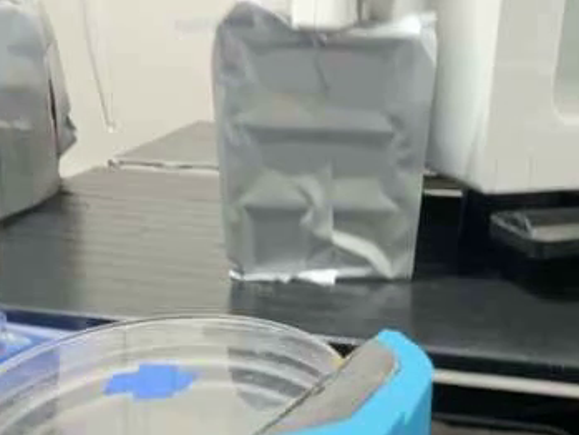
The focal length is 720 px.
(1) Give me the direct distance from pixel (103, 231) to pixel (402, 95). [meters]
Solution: Somewhere around 0.192 m.
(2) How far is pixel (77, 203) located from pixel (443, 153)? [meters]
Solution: I'd say 0.238 m.
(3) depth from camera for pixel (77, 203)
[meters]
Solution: 0.474 m from the camera.
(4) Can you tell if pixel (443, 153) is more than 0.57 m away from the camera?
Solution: no
